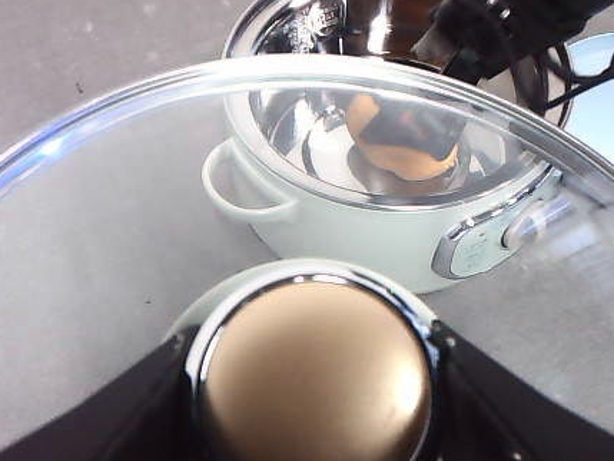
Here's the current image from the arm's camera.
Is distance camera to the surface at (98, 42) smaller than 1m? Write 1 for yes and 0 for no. 1
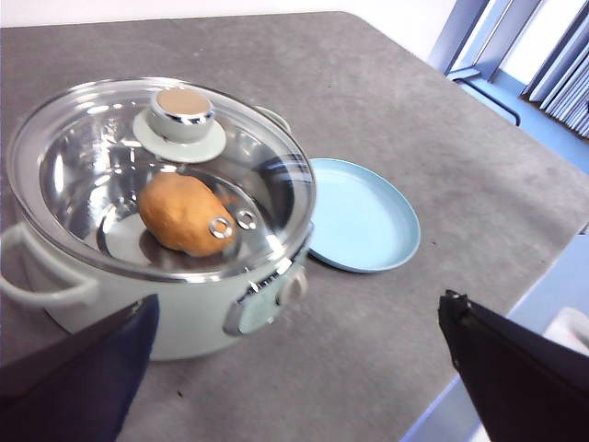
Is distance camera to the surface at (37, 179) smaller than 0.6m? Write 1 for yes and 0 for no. 1
